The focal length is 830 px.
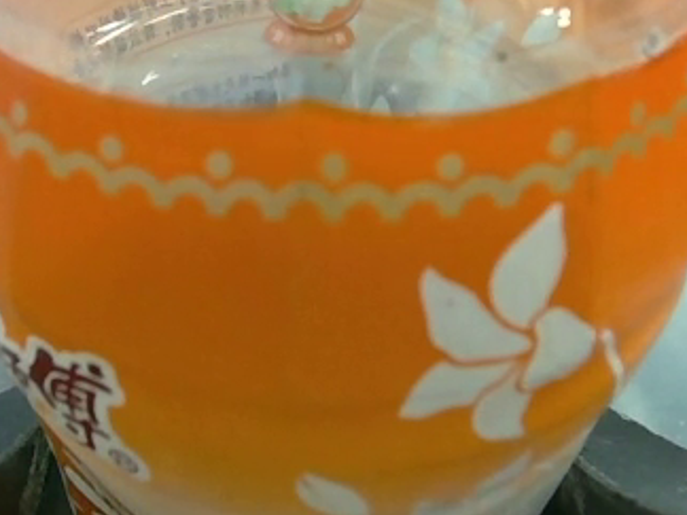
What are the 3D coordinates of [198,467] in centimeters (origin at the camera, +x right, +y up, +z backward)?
(-1.1, -1.6, -6.4)

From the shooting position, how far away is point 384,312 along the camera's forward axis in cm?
5.9

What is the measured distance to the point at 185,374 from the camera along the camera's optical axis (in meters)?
0.060

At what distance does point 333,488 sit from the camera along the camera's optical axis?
64 millimetres

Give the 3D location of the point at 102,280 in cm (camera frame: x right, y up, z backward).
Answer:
(-1.7, -0.2, -5.9)

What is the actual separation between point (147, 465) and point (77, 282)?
1.6cm

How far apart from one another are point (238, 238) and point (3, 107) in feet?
0.067

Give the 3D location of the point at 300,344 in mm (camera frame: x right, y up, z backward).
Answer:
(-3, -6, -59)

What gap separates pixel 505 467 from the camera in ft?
0.229

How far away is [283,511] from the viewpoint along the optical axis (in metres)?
0.066

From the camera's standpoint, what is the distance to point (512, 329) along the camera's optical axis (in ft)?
0.206

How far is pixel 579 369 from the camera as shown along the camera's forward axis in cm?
6.8

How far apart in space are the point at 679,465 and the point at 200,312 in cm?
5.1

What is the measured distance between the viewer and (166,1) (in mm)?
63

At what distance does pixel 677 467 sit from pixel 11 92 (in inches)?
2.68

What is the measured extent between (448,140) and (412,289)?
0.035 feet

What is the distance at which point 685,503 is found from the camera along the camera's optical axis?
0.067 metres
